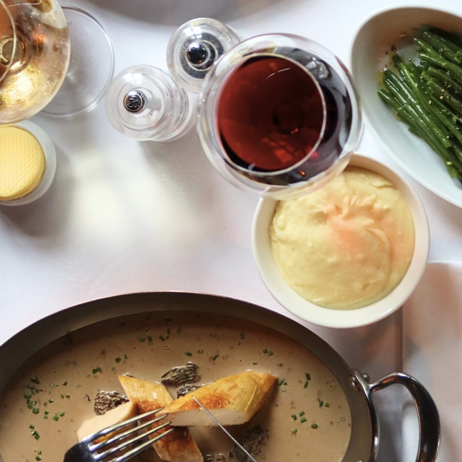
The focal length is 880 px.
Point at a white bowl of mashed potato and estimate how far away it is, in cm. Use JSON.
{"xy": [343, 247], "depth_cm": 59.2}
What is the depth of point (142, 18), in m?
0.67
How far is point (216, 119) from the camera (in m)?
0.52
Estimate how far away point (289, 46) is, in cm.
52.4
